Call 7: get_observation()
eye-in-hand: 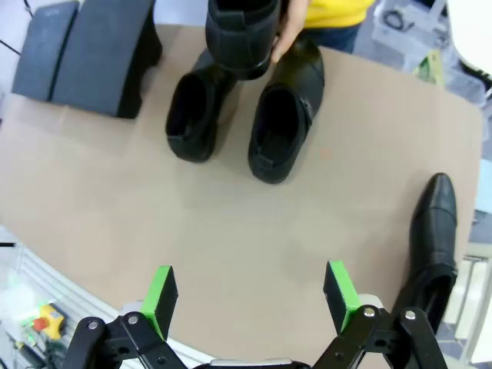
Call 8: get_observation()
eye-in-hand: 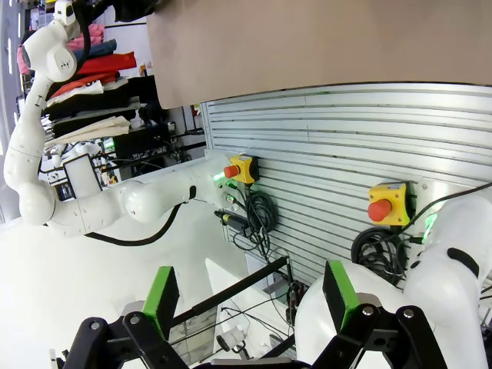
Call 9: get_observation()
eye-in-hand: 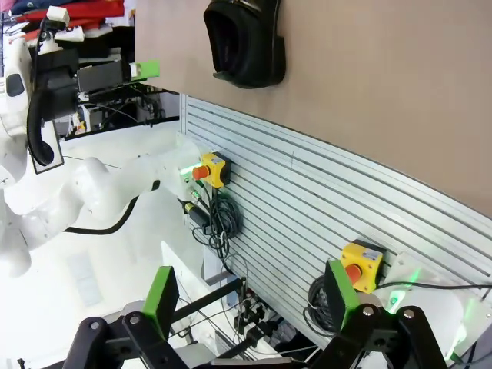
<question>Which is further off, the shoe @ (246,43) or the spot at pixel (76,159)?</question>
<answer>The spot at pixel (76,159).</answer>
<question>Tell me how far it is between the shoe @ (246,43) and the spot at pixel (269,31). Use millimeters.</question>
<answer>About 43 mm.</answer>
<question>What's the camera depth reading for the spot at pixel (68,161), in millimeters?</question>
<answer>About 924 mm.</answer>
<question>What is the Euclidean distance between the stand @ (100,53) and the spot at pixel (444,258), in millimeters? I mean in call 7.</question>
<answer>About 678 mm.</answer>
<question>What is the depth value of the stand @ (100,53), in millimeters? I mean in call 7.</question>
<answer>About 446 mm.</answer>
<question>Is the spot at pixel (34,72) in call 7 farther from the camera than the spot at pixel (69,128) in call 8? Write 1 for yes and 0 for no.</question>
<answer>0</answer>
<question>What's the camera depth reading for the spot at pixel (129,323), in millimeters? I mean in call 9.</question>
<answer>About 99 mm.</answer>
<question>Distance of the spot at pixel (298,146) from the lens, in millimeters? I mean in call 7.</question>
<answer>About 377 mm.</answer>
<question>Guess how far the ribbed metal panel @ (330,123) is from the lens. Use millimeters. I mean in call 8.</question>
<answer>About 621 mm.</answer>
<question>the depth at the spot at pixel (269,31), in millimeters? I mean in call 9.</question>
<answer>About 347 mm.</answer>
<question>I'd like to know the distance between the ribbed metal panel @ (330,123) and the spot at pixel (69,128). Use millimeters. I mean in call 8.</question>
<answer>About 1792 mm.</answer>
